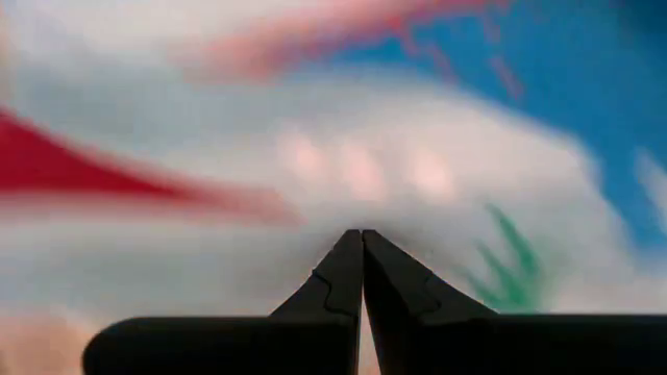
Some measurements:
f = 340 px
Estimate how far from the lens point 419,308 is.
60mm
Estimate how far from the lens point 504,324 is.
35mm
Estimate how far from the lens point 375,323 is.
85mm
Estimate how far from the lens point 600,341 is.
34mm
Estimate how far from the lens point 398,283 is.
69mm
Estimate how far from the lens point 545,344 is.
34mm
